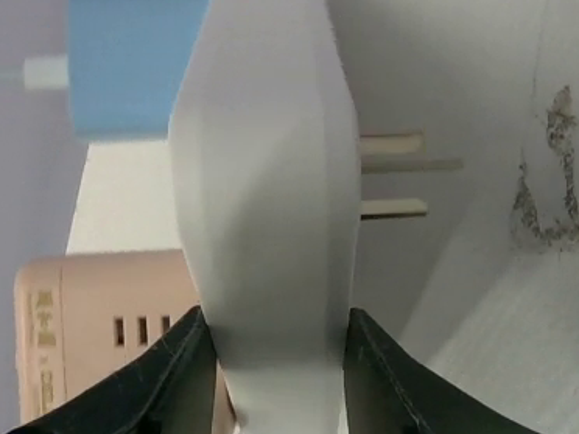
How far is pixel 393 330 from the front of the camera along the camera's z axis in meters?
0.193

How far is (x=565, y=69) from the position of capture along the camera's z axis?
0.490 feet

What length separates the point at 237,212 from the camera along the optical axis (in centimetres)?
10.0

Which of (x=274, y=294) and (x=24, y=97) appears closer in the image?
(x=274, y=294)

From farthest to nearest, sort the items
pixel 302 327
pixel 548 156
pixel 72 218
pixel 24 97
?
pixel 72 218
pixel 24 97
pixel 548 156
pixel 302 327

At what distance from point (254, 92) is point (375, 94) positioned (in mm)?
99

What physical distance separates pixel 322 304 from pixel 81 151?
0.302m

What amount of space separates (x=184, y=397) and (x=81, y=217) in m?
0.305

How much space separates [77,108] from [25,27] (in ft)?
0.633

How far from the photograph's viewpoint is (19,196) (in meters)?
0.401

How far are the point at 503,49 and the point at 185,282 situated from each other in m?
0.103

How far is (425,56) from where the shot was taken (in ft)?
0.591

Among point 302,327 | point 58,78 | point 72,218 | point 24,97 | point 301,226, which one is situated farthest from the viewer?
point 72,218

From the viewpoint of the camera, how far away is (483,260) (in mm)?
168

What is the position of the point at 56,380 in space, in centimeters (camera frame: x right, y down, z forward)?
(-6.2, 4.4, 16.1)

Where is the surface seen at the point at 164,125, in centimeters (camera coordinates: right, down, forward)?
(-3.8, -2.7, 18.6)

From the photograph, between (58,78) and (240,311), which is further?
(58,78)

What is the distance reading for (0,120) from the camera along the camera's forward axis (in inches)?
14.33

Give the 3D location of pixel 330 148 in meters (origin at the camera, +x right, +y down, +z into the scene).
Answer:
(0.007, -0.011, 0.098)

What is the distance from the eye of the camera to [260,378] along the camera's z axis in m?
0.147

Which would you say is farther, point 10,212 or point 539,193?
point 10,212

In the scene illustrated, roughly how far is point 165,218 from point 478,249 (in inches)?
6.84

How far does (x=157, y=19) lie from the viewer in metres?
0.188
